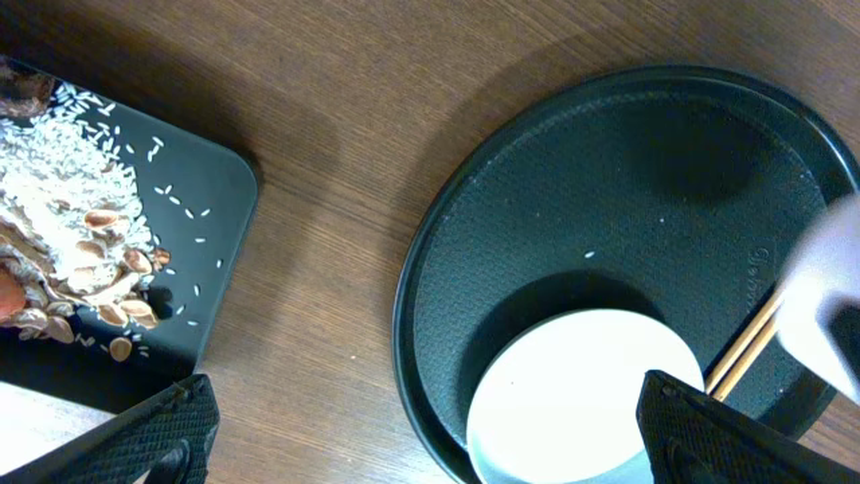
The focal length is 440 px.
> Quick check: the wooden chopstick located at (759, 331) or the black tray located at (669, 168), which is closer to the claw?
the black tray
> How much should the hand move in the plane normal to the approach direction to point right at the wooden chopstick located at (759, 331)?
right 26.5 cm / down 14.6 cm
